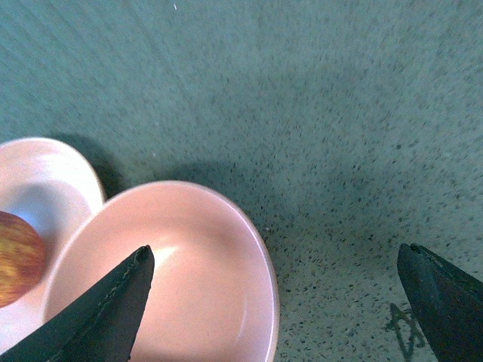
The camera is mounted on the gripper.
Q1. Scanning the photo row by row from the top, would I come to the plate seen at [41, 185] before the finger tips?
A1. yes

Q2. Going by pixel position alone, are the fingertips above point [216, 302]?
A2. yes

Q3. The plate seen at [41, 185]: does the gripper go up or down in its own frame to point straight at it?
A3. down

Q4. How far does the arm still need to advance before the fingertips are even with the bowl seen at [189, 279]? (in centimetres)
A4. 7.2 centimetres

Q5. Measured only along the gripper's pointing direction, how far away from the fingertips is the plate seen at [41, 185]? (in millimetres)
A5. 159 millimetres

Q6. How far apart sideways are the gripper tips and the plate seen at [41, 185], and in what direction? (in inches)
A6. left 7.6 inches

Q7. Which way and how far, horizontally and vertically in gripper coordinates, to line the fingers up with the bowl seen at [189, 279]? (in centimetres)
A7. left 4.5 centimetres; down 9.2 centimetres

